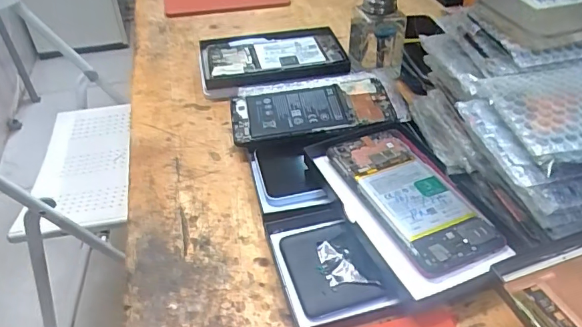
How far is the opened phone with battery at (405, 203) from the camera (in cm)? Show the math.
Edges: (361, 136), (470, 263)
Actual size parallel to the image plane: about 13.9 cm
Apparent size = sqrt((470 - 361)^2 + (263 - 136)^2) = 167 px
Focal length: about 470 px
Depth = focal length * actual size / apparent size = 470 * 13.9 / 167 = 39.1 cm
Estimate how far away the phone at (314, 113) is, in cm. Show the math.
Edges: (231, 122), (391, 100)
Actual size parallel to the image plane: about 17.0 cm
Apparent size = sqrt((391 - 231)^2 + (122 - 100)^2) = 162 px
Depth = focal length * actual size / apparent size = 470 * 17.0 / 162 = 49.3 cm
